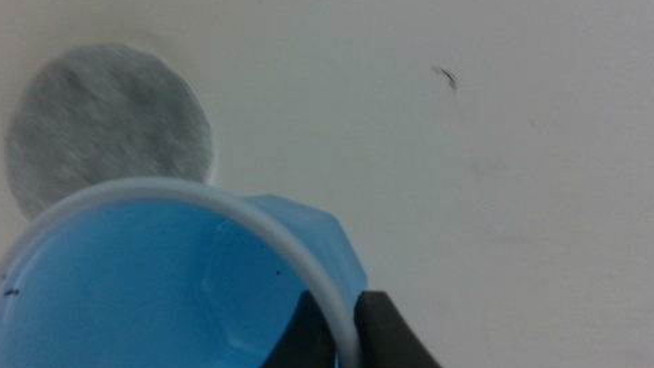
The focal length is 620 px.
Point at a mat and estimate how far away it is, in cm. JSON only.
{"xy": [106, 126], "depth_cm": 25.0}
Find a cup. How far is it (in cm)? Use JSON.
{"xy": [134, 310], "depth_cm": 15.5}
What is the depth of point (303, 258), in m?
0.190
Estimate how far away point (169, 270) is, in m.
0.165
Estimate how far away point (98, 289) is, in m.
0.149
